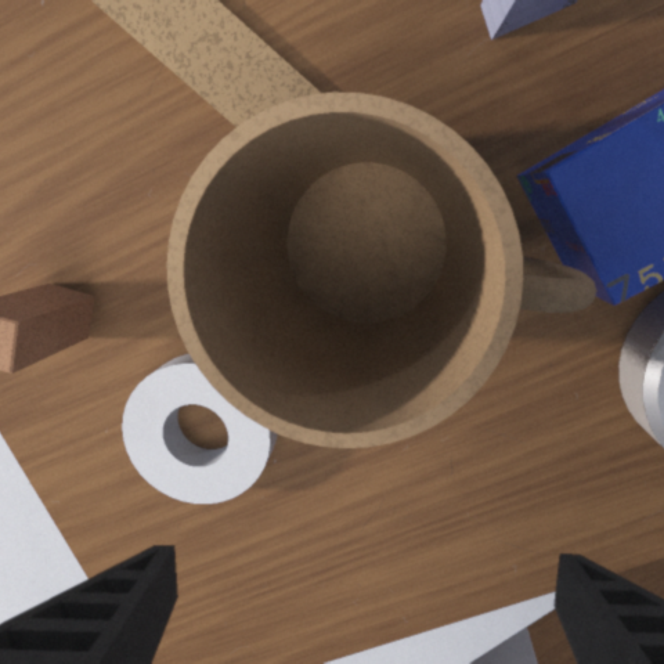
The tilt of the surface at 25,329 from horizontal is 90 deg.
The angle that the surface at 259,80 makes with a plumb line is 90 deg.
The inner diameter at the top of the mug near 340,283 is 0.08 m.
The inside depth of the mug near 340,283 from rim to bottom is 0.11 m.
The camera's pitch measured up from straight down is 15 deg.
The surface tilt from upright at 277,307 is 5 deg.
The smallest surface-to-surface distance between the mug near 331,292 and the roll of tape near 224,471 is 0.04 m.
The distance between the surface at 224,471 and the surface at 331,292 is 0.10 m.
